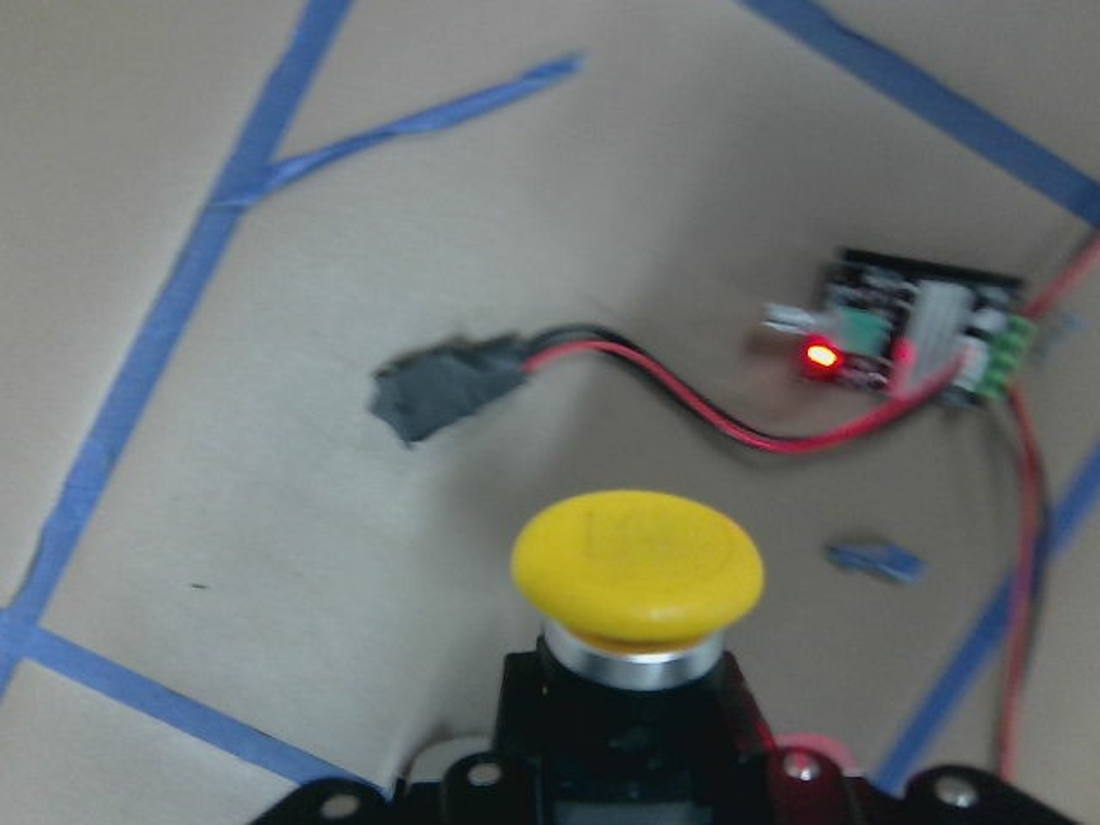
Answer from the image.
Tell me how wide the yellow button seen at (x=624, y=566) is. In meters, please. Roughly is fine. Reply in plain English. The real-world width of the yellow button seen at (x=624, y=566) is close to 0.04 m.
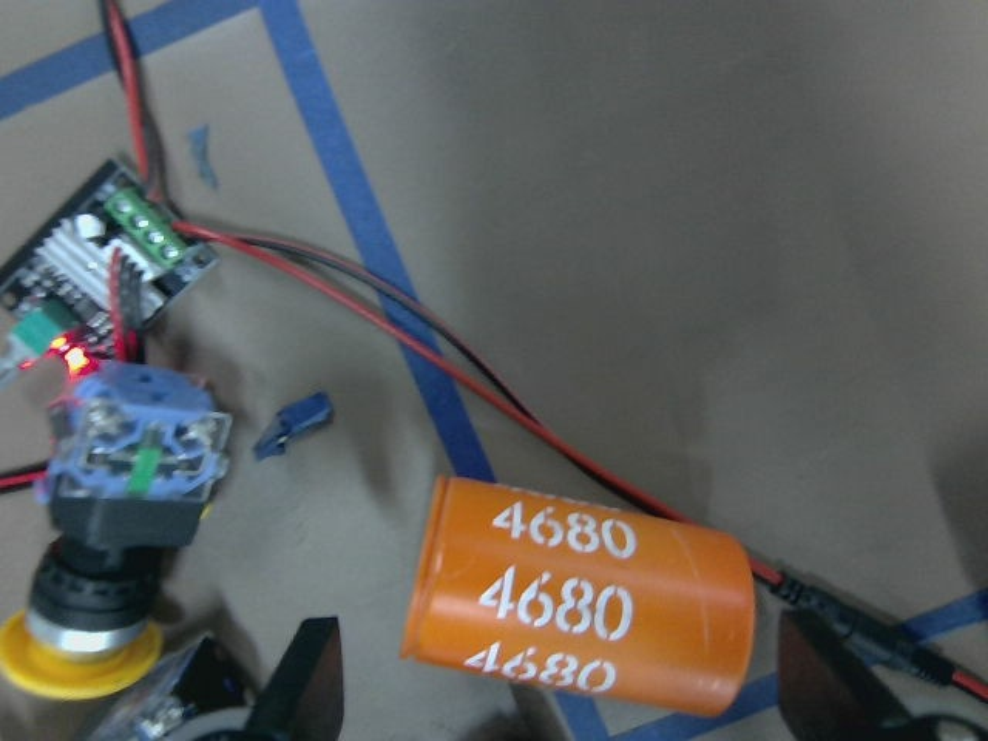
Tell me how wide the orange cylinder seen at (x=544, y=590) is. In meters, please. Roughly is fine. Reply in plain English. The real-world width of the orange cylinder seen at (x=544, y=590) is close to 0.04 m.
